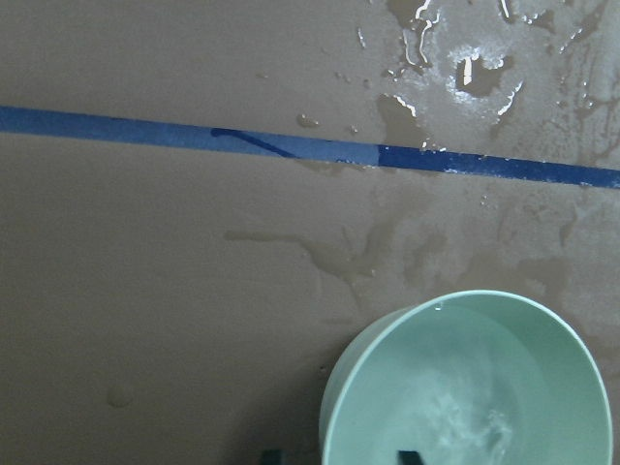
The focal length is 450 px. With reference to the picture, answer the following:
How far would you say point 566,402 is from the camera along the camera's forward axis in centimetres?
19.5

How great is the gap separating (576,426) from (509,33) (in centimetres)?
18.6

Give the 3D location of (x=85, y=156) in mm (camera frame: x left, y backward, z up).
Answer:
(88, -175, 31)

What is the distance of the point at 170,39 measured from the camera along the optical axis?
0.185 metres

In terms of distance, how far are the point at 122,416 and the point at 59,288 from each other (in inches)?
2.17

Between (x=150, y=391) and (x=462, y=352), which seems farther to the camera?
(x=462, y=352)

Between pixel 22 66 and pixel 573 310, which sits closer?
pixel 22 66

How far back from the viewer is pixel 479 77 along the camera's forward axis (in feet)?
0.719

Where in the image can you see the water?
(465, 417)

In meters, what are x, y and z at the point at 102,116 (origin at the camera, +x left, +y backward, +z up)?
(0.082, -0.177, 0.047)

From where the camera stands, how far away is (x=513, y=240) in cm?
22.1

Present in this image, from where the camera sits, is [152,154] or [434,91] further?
[434,91]

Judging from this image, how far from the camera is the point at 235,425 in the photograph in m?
0.186

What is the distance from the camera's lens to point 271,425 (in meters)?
0.190

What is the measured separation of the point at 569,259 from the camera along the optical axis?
0.228 metres

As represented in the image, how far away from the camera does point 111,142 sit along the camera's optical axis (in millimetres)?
178

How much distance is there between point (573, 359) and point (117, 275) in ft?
0.629

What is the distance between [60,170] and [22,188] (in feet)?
0.049
